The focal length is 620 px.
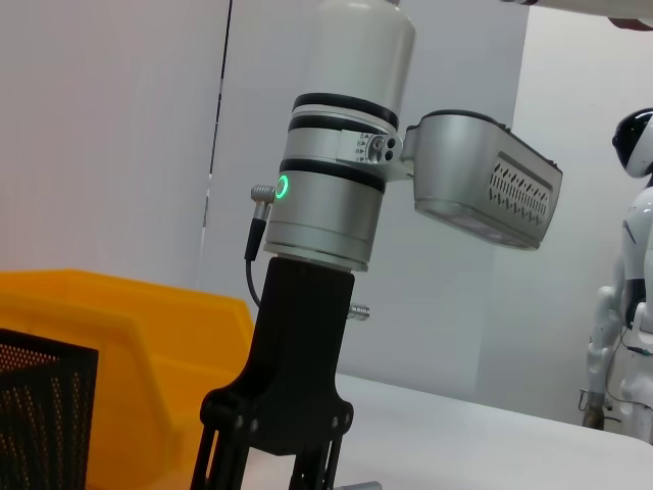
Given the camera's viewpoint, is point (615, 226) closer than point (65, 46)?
No

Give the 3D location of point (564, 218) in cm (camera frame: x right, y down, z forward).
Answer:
(91.4, -10.7, 233.8)

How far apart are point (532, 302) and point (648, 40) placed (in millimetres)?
1035

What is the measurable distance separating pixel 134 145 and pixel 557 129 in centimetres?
198.2

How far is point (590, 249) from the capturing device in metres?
2.320

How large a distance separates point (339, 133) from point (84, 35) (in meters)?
0.460

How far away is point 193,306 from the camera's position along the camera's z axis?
0.513 metres

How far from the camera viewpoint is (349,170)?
10.72 inches

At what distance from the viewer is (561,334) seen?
2349 mm

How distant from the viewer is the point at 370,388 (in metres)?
0.751

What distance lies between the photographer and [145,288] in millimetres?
532

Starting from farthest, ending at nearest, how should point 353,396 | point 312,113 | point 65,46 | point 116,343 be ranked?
point 353,396, point 65,46, point 116,343, point 312,113

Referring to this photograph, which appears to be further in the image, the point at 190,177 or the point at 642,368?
the point at 642,368

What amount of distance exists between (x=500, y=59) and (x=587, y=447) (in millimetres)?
457

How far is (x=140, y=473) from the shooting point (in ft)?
1.257

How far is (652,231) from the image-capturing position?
1694mm

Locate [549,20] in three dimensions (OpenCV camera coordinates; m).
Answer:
(0.852, -0.842, 2.332)

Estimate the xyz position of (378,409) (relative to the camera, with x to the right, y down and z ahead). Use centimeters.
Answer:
(6.2, 17.4, 66.8)

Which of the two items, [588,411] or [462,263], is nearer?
[462,263]

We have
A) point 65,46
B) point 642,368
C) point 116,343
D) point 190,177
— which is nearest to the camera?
point 116,343

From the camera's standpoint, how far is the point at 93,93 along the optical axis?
648 mm

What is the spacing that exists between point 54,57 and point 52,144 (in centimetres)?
8.1

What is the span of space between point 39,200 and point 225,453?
43.0 cm
